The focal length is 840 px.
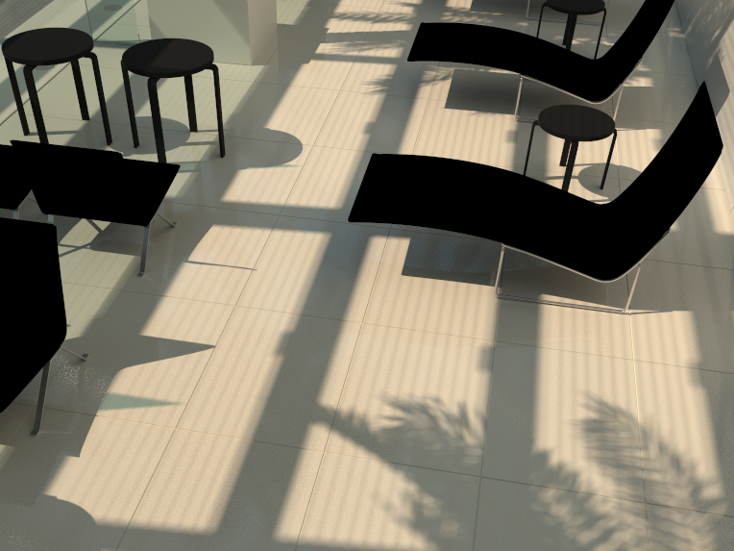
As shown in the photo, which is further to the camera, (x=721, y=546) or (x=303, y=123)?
(x=303, y=123)

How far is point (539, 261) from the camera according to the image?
589cm

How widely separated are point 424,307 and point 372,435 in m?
1.21

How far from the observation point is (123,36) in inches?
347

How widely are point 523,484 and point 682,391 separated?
125 cm

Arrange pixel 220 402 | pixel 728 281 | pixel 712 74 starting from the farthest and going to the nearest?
pixel 712 74 → pixel 728 281 → pixel 220 402

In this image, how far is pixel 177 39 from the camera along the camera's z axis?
22.5 feet

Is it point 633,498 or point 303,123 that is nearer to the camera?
point 633,498

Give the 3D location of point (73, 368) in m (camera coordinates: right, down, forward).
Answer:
(-1.70, 0.53, 4.78)

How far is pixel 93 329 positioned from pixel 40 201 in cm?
101

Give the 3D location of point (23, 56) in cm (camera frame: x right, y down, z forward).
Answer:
(-256, -161, 650)

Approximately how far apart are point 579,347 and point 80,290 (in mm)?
3173

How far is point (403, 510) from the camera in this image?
4.01m

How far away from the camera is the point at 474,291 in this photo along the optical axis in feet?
18.2

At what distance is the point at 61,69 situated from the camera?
8312 mm

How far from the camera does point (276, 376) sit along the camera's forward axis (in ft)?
15.7

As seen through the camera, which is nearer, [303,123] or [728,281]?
[728,281]

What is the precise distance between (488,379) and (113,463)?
84.5 inches

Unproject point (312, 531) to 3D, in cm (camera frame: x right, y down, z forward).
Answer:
(-26, 122, 387)

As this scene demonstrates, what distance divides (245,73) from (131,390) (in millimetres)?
4521

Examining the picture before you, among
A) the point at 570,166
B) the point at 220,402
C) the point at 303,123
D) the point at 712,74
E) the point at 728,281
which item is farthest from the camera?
the point at 712,74

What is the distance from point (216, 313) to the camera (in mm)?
5263

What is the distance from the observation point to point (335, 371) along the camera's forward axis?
485 centimetres
